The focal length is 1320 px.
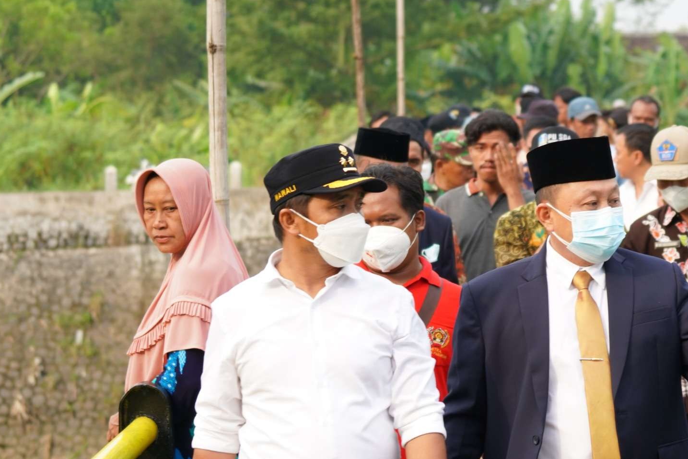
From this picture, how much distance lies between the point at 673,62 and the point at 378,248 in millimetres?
20394

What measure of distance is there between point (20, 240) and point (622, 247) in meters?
13.0

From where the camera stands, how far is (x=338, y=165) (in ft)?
11.4

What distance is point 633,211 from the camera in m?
7.04

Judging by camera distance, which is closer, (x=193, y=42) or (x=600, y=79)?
(x=600, y=79)

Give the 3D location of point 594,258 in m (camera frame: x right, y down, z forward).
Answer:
(0.67, 0.08, 3.51)

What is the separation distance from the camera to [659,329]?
11.3 ft

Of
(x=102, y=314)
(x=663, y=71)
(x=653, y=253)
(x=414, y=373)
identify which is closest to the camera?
(x=414, y=373)

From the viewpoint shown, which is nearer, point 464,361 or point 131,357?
point 464,361

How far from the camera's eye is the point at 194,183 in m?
4.35

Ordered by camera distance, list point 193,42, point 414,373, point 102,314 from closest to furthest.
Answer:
point 414,373 → point 102,314 → point 193,42

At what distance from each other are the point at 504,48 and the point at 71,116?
32.0ft

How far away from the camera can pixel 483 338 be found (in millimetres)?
3546

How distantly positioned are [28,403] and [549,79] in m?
13.5

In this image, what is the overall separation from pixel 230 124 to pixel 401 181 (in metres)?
20.4

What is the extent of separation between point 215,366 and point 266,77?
2491 centimetres

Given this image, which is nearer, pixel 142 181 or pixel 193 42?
pixel 142 181

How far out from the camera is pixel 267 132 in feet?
76.4

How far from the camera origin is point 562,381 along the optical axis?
3.45 meters

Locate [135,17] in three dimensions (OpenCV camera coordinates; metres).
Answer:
(-5.52, -5.63, 36.09)

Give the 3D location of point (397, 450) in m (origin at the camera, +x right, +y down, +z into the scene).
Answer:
(0.14, 0.57, 3.41)

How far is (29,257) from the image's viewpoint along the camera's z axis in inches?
680

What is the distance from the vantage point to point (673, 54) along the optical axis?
23.9 m
